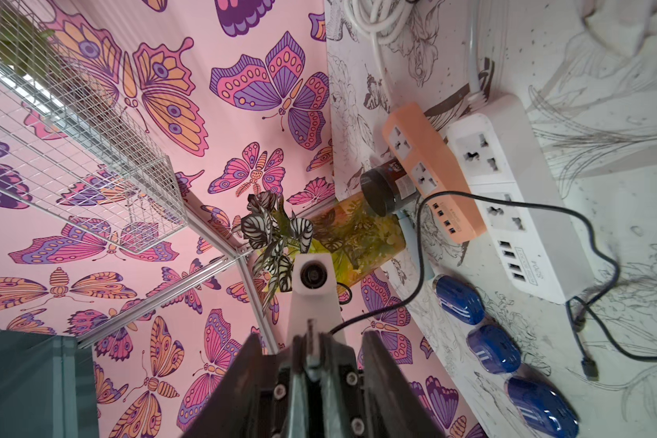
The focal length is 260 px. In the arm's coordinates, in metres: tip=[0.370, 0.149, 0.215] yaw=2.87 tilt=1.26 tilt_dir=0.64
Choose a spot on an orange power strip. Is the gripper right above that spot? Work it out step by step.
Orange power strip: at (430, 171)
Spot straight below the gripper: right of the picture
Offset right in the picture: about -0.051 m
Offset up in the picture: about -0.172 m
Picture right, in the arm's axes = (cos(yaw), sin(yaw)) = (cos(2.87), sin(2.87)) = (-0.963, 0.268)
Picture up, in the arm's axes = (-sin(yaw), cos(yaw)) = (-0.268, -0.963)
Move = offset right * picture right + offset up * picture up = -0.051 * (-0.963, 0.268) + (-0.172) * (-0.268, -0.963) = (0.095, 0.152) m
Goal = tip + move = (0.370, 0.149) + (0.095, 0.152) = (0.465, 0.301) m
Distance to move = sqrt(0.095^2 + 0.152^2) = 0.179 m
Lined up (within 0.02 m)? 0.179 >= 0.02, so no
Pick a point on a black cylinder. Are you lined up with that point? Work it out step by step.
Black cylinder: at (382, 189)
Spot straight below the gripper: right of the picture
Offset right in the picture: about -0.069 m
Offset up in the picture: about -0.253 m
Picture right, in the arm's axes = (cos(yaw), sin(yaw)) = (cos(2.87), sin(2.87)) = (-0.963, 0.268)
Picture up, in the arm's axes = (-sin(yaw), cos(yaw)) = (-0.268, -0.963)
Move = offset right * picture right + offset up * picture up = -0.069 * (-0.963, 0.268) + (-0.253) * (-0.268, -0.963) = (0.134, 0.225) m
Goal = tip + move = (0.370, 0.149) + (0.134, 0.225) = (0.504, 0.374) m
Distance to move = sqrt(0.134^2 + 0.225^2) = 0.262 m
Lined up (within 0.02 m)? 0.262 >= 0.02, so no
